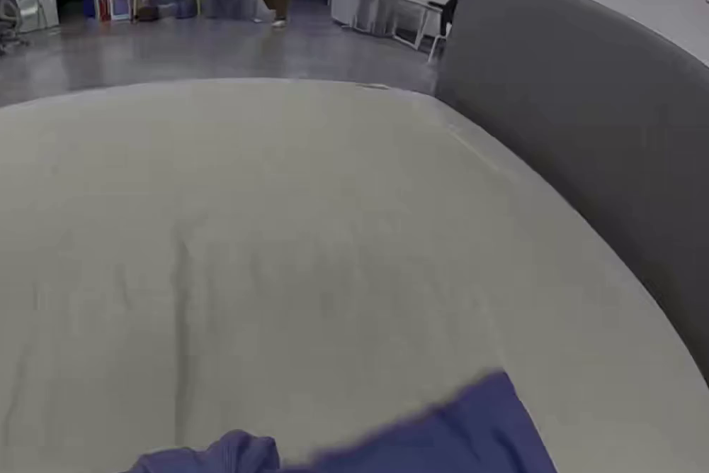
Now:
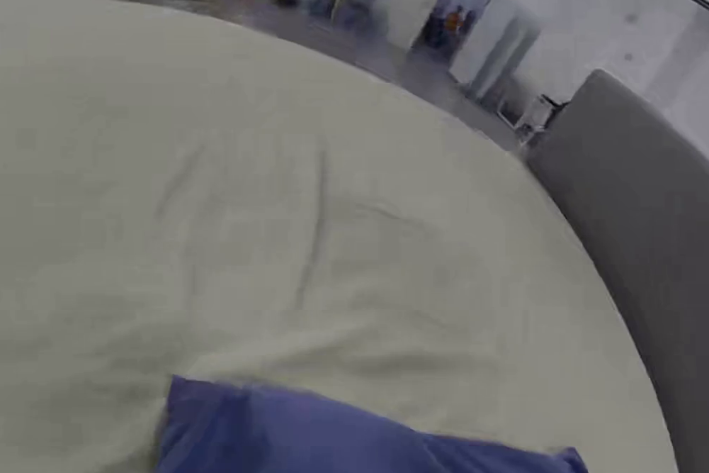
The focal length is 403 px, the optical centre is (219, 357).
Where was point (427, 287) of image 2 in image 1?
[352, 362]
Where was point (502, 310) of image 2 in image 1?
[460, 326]
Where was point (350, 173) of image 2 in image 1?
[225, 239]
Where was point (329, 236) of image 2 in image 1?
[209, 362]
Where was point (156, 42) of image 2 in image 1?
out of view
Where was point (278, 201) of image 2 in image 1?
[138, 342]
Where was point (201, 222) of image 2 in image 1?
[55, 427]
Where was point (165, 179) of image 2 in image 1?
[9, 379]
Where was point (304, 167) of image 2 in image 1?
[167, 264]
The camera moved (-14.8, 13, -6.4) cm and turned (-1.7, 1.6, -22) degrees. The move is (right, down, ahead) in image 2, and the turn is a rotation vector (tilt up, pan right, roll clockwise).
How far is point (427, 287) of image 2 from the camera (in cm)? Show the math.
Match in image 1: (352, 362)
Lens distortion: too large to triangulate
Estimated depth: about 46.2 cm
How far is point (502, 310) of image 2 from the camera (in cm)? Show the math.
Match in image 1: (460, 326)
Lens distortion: too large to triangulate
Estimated depth: about 50.6 cm
